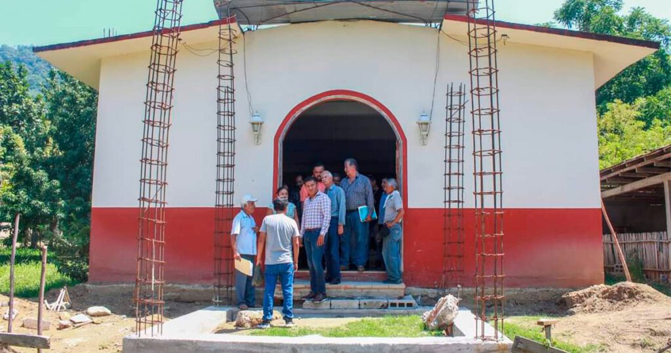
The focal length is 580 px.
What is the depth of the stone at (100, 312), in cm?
854.7
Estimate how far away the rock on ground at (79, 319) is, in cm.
808.6
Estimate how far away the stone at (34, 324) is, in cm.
767.6
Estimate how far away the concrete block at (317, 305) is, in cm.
822.7
